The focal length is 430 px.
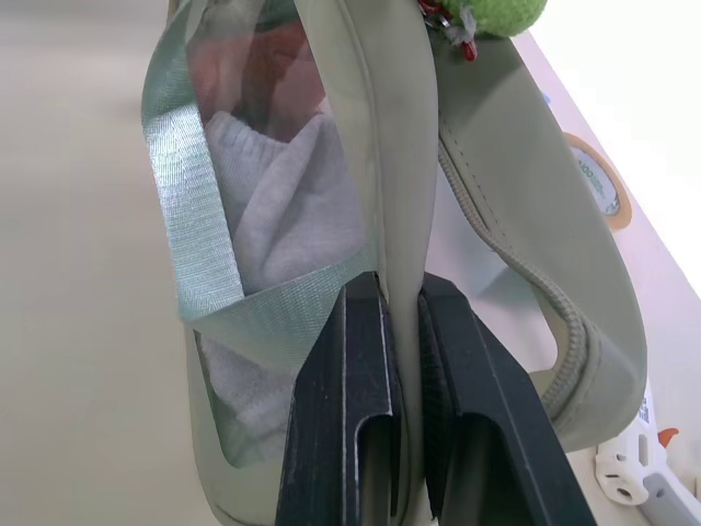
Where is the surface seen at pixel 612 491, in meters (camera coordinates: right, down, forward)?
(0.176, 0.150, 0.280)

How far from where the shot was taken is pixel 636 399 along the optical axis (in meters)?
0.097

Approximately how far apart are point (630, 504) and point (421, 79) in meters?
0.321

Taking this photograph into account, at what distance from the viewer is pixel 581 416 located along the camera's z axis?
87 mm

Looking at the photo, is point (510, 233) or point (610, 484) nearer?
point (510, 233)

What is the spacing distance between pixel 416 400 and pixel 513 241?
0.064 metres

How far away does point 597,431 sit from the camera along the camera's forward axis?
0.305 feet

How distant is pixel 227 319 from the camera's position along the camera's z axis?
0.124m

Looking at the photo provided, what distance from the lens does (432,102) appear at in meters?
0.101

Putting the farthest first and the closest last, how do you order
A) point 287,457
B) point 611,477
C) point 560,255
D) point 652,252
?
point 652,252
point 611,477
point 560,255
point 287,457

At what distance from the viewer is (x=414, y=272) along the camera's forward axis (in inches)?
3.14

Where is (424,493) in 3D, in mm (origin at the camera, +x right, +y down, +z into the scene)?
(13, 37, 69)

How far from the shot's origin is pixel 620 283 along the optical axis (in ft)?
0.383

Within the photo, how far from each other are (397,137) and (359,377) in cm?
5.5

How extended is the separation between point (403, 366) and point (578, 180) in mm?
96

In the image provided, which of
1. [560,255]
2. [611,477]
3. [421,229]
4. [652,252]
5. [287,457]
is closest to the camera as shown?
[287,457]

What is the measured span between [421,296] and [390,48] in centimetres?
6.1

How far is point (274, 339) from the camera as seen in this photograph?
0.119 metres

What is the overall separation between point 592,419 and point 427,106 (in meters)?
0.077

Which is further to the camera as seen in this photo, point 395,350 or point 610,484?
point 610,484

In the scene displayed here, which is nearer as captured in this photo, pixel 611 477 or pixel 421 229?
pixel 421 229

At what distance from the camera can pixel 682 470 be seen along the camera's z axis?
316mm

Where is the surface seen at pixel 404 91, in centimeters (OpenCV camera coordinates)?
(1.4, -3.9, 9.8)
